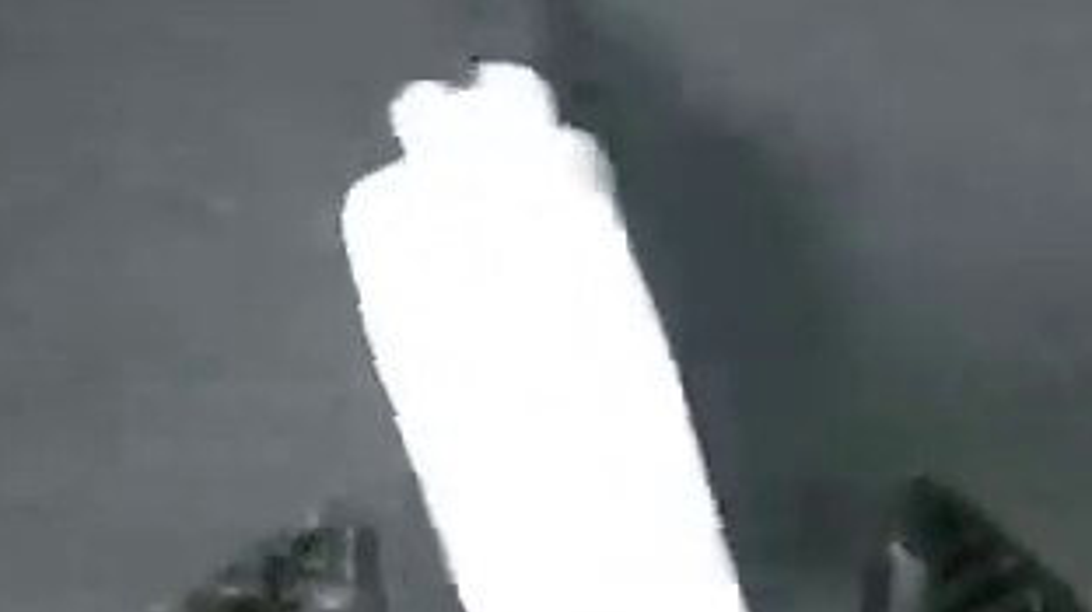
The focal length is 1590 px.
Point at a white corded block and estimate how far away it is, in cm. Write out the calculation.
Pixel: (526, 375)
Endpoints: (414, 466), (675, 377)
Apparent size = √((675 - 414)² + (466 - 377)²) = 276 px
Actual size ≈ 2.2 cm
Depth = focal length · actual size / apparent size = 1590 · 2.2 / 276 = 12.7 cm
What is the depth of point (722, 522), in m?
0.157
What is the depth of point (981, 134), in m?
0.132
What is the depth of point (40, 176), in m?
0.143
